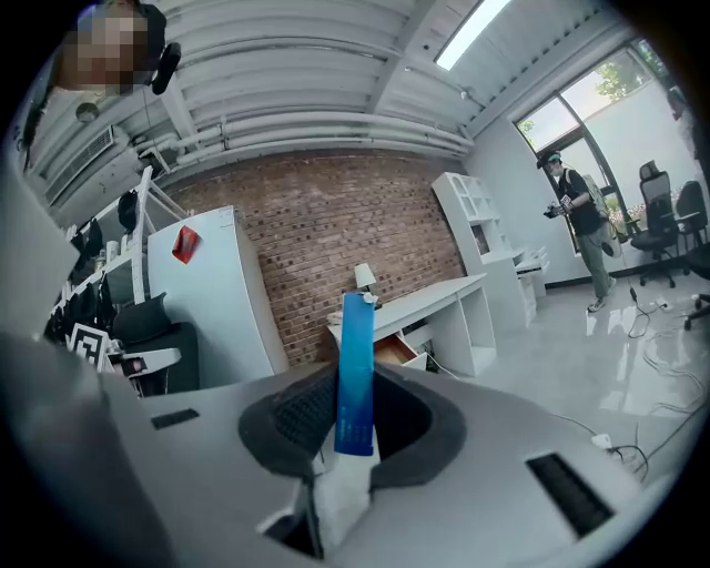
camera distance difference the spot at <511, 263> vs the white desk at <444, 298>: 0.9 ft
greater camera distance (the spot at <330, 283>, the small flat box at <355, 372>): the spot at <330, 283>
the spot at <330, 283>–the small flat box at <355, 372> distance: 4.3 ft
